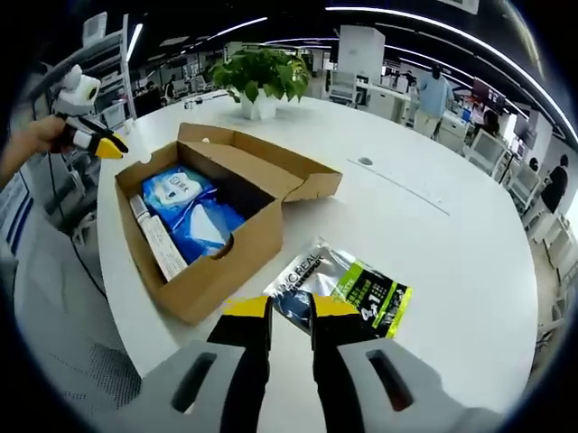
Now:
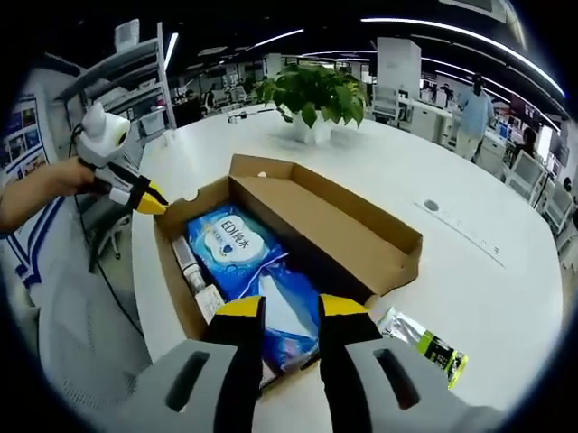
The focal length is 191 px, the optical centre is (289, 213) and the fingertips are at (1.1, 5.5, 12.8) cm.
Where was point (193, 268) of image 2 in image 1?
[145, 215]
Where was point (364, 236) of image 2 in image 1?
[287, 177]
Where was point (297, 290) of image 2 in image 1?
[221, 211]
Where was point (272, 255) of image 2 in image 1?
[204, 191]
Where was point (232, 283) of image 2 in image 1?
[173, 216]
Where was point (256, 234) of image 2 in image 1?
[196, 182]
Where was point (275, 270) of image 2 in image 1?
[205, 201]
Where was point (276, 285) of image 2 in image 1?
[204, 210]
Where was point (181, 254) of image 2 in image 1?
[136, 207]
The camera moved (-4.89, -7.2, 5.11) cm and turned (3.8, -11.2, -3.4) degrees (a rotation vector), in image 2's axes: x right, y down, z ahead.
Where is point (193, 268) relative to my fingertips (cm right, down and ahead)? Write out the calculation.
Match in image 1: (145, 215)
Lens distortion: too large to triangulate
Depth ≈ 24.3 cm
Right of the camera ≈ -13.9 cm
Down from the camera ≈ 8.0 cm
From the fingertips = (right, down, depth) - fingertips = (-13.9, 8.0, 24.3) - (1.1, 5.5, 12.8) = (-15.0, 2.5, 11.5) cm
Between the fingers? no
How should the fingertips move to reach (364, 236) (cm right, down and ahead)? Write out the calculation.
Match in image 1: (287, 177)
Lens distortion: too large to triangulate
Depth ≈ 26.1 cm
Right of the camera ≈ 10.8 cm
Down from the camera ≈ 3.4 cm
From the fingertips = (right, down, depth) - fingertips = (10.8, 3.4, 26.1) - (1.1, 5.5, 12.8) = (9.7, -2.1, 13.3) cm
Between the fingers? no
